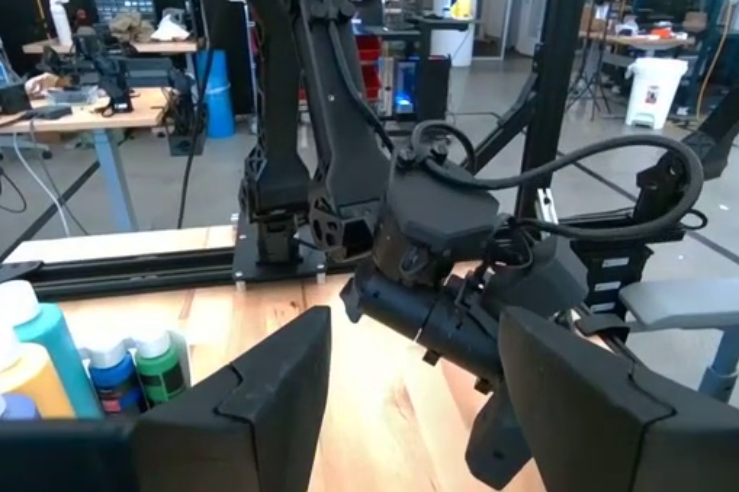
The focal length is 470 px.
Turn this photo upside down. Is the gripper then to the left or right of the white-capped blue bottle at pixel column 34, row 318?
Left.
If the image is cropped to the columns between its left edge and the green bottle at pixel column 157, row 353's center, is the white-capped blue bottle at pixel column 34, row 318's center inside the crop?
Yes.
